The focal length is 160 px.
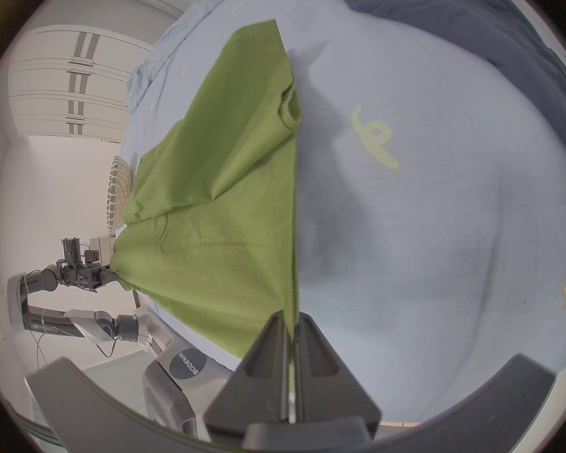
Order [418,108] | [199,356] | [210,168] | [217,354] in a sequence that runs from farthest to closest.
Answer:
[199,356] → [217,354] → [210,168] → [418,108]

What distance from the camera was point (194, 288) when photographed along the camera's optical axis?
169 mm

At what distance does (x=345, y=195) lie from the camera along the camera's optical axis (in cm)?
10.2

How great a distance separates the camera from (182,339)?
283 millimetres

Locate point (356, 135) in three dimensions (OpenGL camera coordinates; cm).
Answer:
(4.8, 6.1, -9.6)

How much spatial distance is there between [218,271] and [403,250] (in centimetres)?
15.3

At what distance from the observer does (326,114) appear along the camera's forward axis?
10.5 centimetres

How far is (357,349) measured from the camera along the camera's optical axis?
96mm

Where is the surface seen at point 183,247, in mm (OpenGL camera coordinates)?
(-123, -25, -185)

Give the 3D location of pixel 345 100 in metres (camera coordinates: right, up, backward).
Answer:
(0.045, 0.092, -0.097)

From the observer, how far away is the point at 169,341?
0.919ft

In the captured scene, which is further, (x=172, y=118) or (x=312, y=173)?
(x=172, y=118)

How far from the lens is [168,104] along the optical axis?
10.85 inches

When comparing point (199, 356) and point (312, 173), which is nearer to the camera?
point (312, 173)

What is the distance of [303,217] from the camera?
0.384 ft

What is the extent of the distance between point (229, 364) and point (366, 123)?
0.29 m

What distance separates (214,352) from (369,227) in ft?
0.84

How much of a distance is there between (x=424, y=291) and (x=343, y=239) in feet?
0.20

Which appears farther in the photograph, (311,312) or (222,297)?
(222,297)

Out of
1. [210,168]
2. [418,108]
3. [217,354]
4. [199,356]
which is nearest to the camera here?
[418,108]

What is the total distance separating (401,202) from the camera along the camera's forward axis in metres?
0.08

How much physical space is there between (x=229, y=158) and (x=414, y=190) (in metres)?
0.14

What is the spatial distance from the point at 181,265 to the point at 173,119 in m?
0.27
